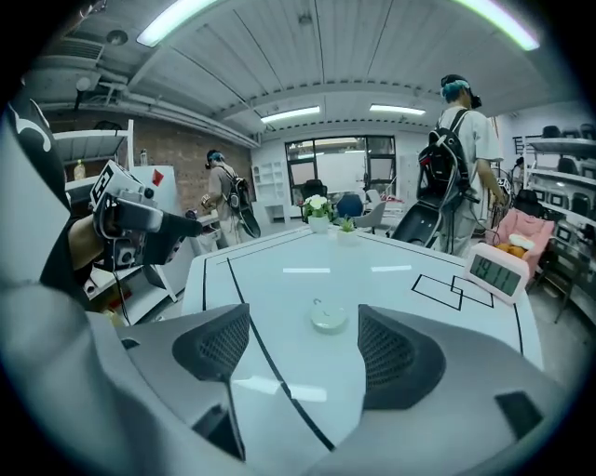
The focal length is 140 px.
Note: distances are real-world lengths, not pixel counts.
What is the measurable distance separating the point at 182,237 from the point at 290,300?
210mm

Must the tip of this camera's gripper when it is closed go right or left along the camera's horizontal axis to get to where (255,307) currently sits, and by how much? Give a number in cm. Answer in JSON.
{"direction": "left", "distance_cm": 6.8}

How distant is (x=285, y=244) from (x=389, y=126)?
5.096 metres

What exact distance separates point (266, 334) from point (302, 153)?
470.7 centimetres

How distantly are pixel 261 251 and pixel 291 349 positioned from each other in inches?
13.56

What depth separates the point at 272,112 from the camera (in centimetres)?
257.8

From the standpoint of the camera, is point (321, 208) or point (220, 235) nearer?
point (321, 208)

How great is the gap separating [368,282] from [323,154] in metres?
4.524

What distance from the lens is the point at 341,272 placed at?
303 millimetres

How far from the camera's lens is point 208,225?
6.610 feet

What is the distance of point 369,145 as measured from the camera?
3590mm

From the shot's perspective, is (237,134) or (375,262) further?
(237,134)

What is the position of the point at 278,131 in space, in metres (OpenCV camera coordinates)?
(-0.592, -3.266, 3.697)

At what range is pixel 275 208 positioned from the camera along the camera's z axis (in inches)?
174.36

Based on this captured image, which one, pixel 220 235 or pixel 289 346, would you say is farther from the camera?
pixel 220 235

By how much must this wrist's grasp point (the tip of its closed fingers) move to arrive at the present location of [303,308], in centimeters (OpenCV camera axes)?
(1.5, 6.4, 11.3)

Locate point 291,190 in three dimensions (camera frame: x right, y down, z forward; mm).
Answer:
(-203, -1546, 4409)

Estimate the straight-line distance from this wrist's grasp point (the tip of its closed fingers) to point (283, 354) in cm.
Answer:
10.2

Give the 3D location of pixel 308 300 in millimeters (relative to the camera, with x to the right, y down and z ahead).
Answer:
(18, 111, 235)

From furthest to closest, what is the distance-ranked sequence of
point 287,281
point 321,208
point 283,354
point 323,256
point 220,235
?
1. point 220,235
2. point 321,208
3. point 323,256
4. point 287,281
5. point 283,354

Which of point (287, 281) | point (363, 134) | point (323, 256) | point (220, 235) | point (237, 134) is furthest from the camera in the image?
point (363, 134)

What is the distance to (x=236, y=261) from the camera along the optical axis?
15.96 inches

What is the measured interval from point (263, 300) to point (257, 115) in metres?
3.876

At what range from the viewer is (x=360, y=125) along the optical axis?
329.6 cm

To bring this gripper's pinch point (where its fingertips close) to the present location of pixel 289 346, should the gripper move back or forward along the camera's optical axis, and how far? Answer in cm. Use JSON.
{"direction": "forward", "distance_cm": 5.0}

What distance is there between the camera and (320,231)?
575 mm

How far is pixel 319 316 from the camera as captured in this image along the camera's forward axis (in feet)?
0.614
